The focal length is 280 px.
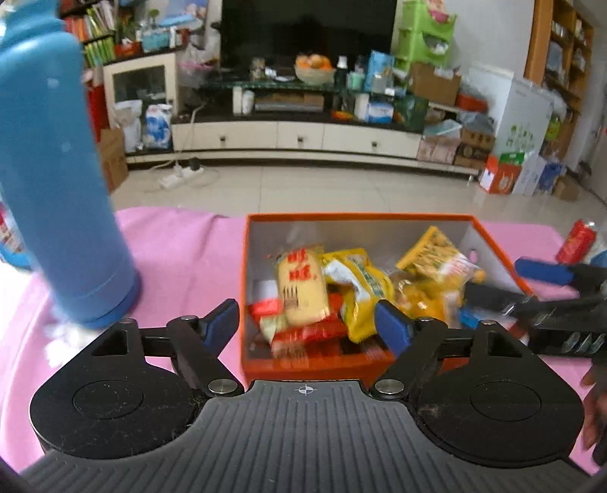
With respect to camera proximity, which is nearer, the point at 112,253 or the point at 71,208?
the point at 71,208

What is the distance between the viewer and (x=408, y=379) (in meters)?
0.063

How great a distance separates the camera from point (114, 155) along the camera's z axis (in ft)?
3.788

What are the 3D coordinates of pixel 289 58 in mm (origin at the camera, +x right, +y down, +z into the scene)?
(-112, -989, 1330)

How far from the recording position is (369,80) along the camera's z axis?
1311mm

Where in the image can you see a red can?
(577, 241)

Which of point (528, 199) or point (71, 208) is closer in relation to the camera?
point (71, 208)

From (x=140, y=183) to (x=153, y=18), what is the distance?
3.642 ft

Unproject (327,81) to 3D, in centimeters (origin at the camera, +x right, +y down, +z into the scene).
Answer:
(9.5, -81.2, 131.1)

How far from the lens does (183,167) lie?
1344mm

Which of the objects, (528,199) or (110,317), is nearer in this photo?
(110,317)

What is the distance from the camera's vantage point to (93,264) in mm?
225

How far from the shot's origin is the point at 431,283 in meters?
0.253

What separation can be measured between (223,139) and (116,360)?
56.42 inches

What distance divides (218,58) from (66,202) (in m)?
1.534

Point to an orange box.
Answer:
(311, 362)

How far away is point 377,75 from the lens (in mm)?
1287

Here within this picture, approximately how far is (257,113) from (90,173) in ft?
4.155

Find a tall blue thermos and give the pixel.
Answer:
[61,182]

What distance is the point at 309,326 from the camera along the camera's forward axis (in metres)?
0.199
